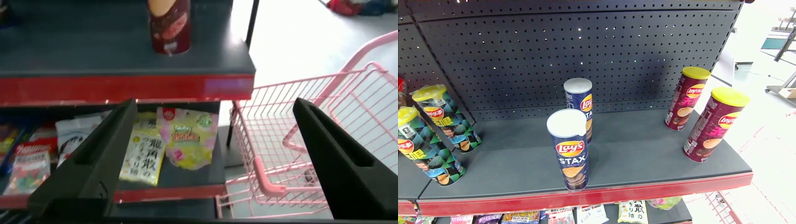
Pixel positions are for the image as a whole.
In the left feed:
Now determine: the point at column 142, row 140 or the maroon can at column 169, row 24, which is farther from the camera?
the point at column 142, row 140
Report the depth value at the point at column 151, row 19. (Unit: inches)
about 11.2 in
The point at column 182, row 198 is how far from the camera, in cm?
about 63.0 cm
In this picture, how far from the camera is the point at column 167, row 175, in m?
about 0.632 m
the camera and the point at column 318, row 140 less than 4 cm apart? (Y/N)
N
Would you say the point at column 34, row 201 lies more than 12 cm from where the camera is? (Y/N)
N
